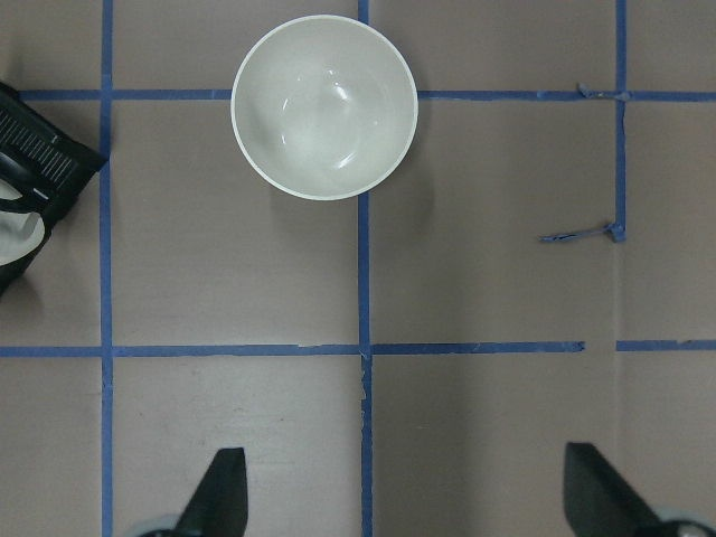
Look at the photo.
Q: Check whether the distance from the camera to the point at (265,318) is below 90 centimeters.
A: yep
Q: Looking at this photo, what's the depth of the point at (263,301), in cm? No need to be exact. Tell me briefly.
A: About 48 centimeters from the camera.
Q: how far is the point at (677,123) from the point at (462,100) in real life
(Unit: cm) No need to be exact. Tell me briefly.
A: It comes to 20 centimeters.
